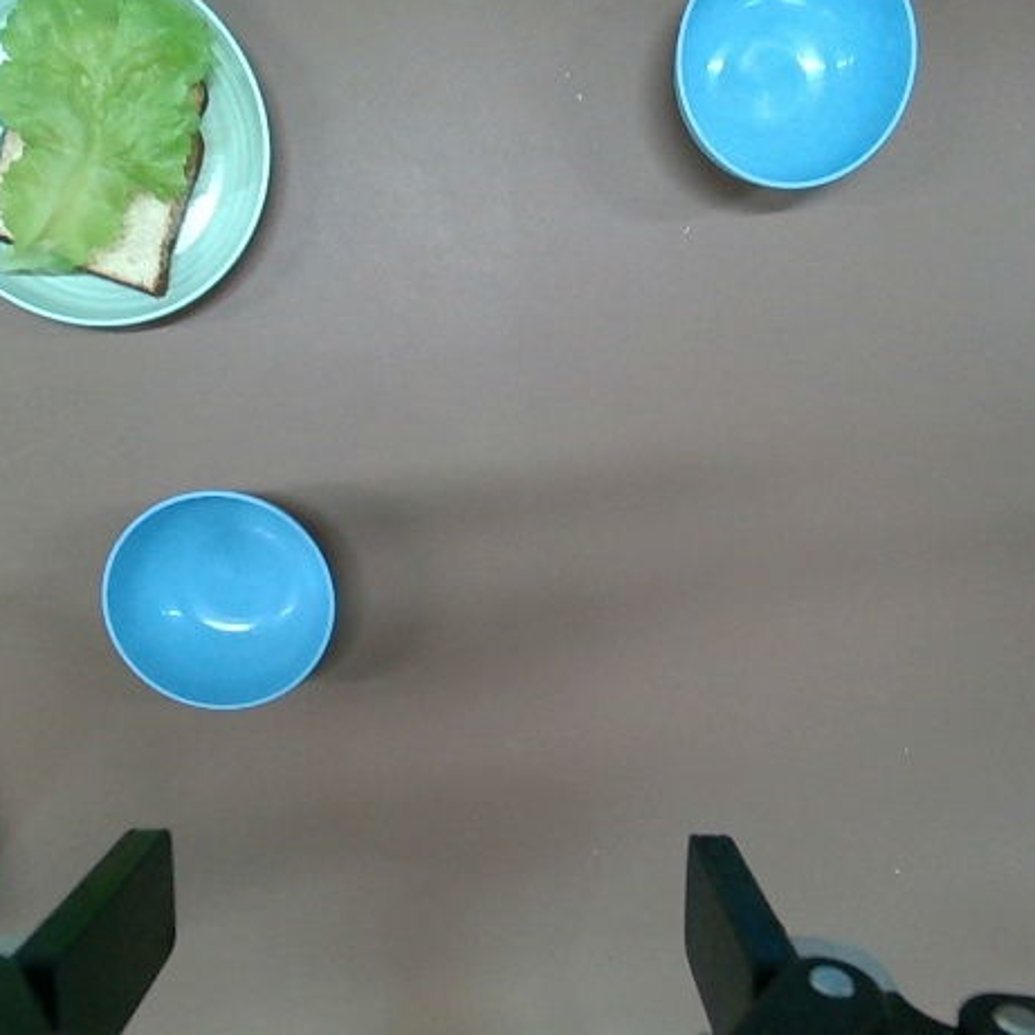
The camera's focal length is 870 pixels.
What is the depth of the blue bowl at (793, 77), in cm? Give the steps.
Physical size ≈ 13.0 cm
Edges: (676, 81), (912, 81)
Apparent size = 912 − 676 = 236 px
Distance = focal length × physical size / apparent size = 870 × 13.0 / 236 = 47.9 cm
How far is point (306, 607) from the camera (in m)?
0.541
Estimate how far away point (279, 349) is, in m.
0.528
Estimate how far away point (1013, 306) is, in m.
0.553
